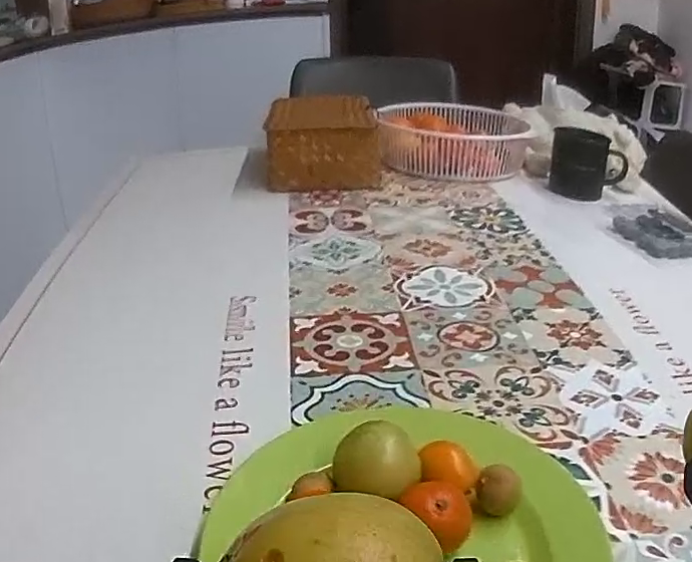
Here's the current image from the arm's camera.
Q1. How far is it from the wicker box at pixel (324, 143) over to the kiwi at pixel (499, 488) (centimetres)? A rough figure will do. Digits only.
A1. 61

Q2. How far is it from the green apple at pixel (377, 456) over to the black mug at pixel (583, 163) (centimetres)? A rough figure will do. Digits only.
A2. 68

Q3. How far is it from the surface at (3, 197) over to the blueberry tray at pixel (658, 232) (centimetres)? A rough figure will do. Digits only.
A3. 149

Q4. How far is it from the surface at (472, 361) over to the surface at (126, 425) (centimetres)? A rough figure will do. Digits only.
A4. 27

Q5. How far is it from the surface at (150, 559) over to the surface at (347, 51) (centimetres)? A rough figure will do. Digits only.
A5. 213

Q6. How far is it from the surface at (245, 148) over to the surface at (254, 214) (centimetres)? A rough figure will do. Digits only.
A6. 36

